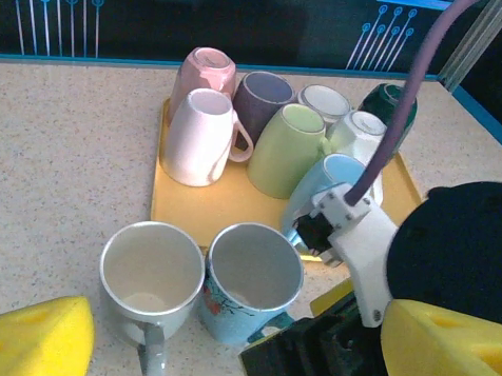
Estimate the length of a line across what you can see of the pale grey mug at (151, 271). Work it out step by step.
Actual size ≈ 9.6 cm
Opposite edges: (121, 339), (172, 225)
Size in the image = sqrt((172 - 121)^2 + (339 - 225)^2) = 125 px
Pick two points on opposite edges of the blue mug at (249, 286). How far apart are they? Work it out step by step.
Actual size ≈ 7.9 cm
Opposite edges: (214, 240), (274, 319)
Size in the image = sqrt((274 - 214)^2 + (319 - 240)^2) = 99 px
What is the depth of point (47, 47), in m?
0.642
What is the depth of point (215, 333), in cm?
37.3
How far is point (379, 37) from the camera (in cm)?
82.7
